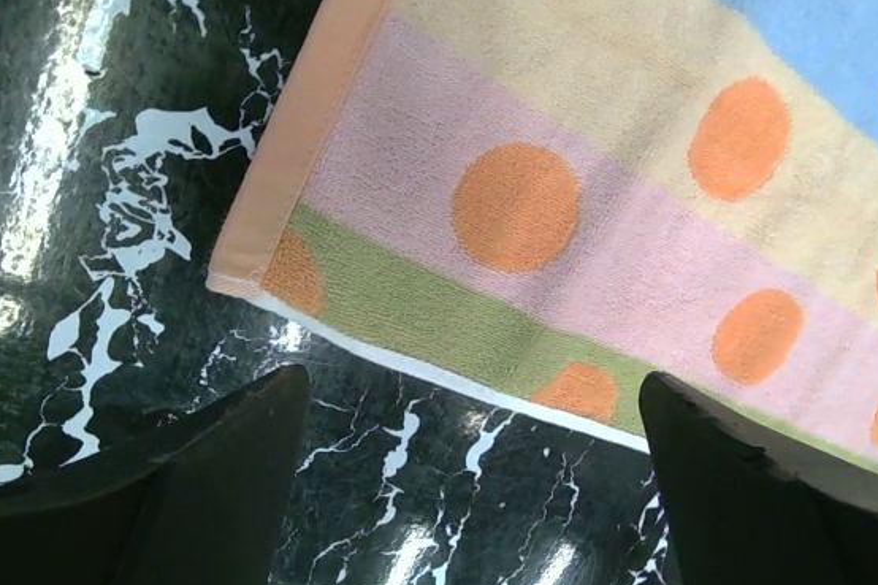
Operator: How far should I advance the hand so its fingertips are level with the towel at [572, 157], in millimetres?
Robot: Looks like 91 millimetres.
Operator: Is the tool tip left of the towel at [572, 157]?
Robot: yes
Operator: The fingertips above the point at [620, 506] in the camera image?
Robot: Yes.
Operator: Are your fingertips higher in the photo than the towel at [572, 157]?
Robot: No.
